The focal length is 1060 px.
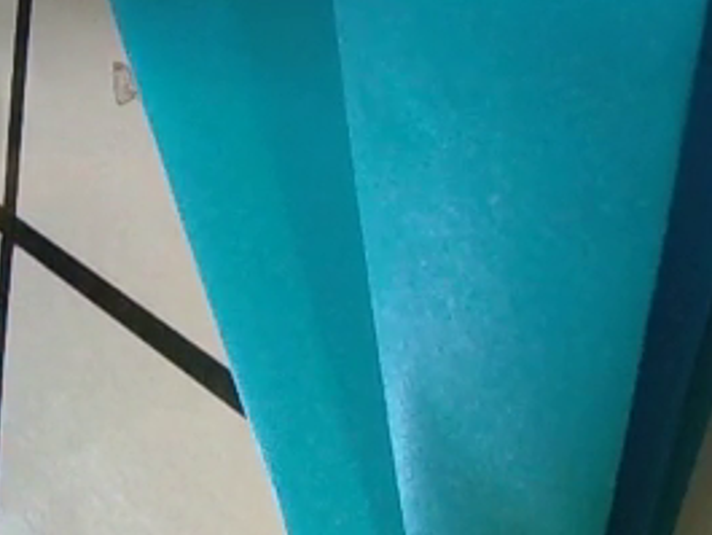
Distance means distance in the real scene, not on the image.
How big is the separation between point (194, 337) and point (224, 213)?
0.020 meters

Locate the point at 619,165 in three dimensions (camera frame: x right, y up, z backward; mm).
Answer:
(17, 7, -68)

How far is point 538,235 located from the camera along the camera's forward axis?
7.3cm

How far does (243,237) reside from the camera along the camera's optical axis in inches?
4.07

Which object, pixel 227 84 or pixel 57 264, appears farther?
pixel 57 264

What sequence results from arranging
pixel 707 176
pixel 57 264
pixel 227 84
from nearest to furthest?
pixel 707 176
pixel 227 84
pixel 57 264

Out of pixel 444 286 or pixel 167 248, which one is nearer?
pixel 444 286

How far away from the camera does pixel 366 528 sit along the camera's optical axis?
0.309ft

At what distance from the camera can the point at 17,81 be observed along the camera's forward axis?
146 mm

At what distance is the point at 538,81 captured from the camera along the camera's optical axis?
7.1cm

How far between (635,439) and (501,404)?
0.41 inches

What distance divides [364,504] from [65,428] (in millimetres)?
65

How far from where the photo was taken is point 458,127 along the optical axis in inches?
2.98

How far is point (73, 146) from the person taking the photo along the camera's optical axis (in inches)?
5.39

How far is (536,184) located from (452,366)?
0.052 ft

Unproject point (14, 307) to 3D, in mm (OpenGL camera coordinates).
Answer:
(-49, -6, -154)

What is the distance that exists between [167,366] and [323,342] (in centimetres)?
3.5

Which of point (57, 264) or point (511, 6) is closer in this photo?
point (511, 6)

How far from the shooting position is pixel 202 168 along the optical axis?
0.109 meters

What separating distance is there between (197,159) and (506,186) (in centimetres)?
4.5

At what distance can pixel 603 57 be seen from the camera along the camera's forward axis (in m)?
0.067

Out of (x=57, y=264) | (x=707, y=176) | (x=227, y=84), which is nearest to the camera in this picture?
(x=707, y=176)

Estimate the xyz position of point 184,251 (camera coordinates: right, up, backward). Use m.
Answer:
(-0.019, 0.002, -0.120)
